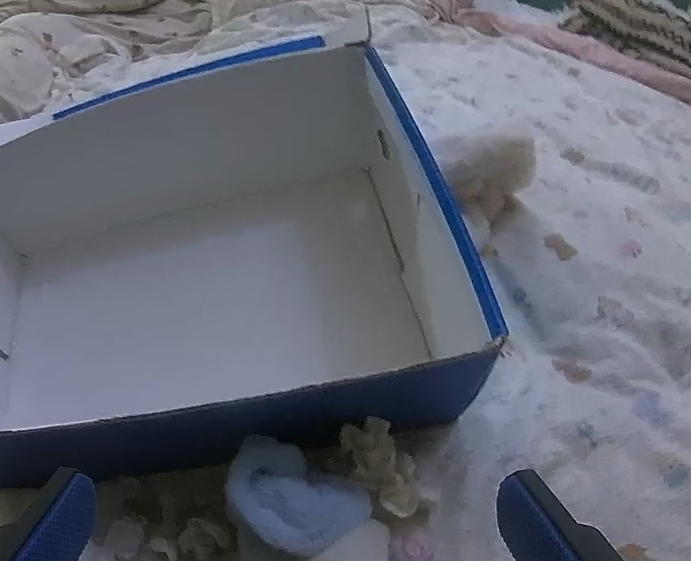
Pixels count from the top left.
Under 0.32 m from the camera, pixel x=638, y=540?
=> yes
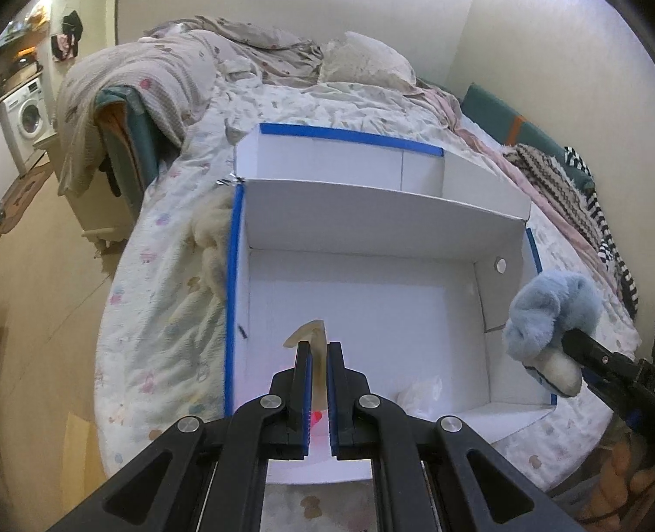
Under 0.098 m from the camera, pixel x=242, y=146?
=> no
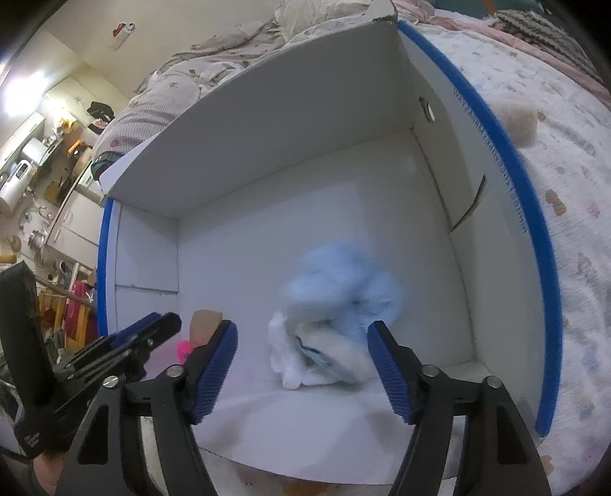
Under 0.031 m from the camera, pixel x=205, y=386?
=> no
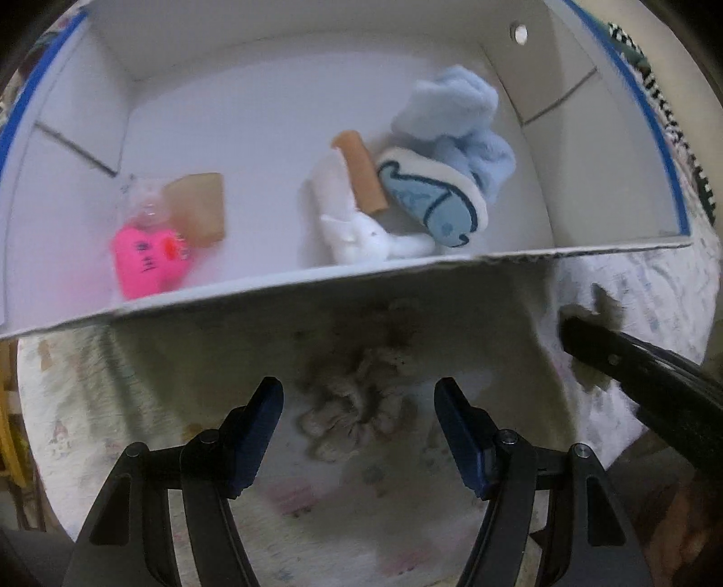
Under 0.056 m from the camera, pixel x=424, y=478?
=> no
